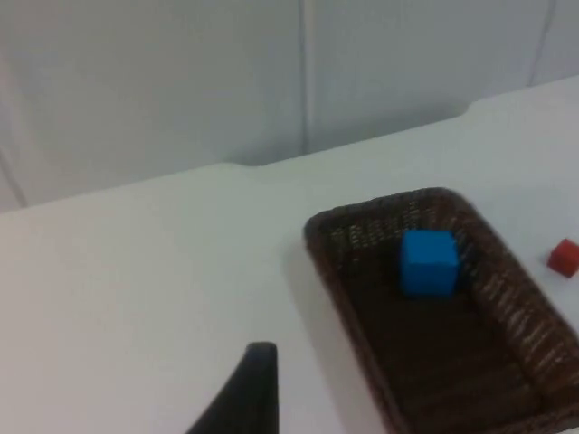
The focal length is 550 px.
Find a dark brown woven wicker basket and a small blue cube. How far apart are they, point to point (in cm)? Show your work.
Dark brown woven wicker basket: pixel (479, 361), depth ~ 54.0 cm
Small blue cube: pixel (429, 261), depth ~ 56.0 cm
Offset across the image ~ 10.4 cm
Depth offset = 56.0 - 54.0 = 2.0 cm
Straight-line distance = sqrt(offset across the image**2 + depth offset**2) = sqrt(10.4**2 + 2.0**2) = 10.6 cm
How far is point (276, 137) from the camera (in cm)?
80.4
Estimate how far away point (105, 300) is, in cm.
61.6
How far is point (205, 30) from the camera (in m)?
0.65
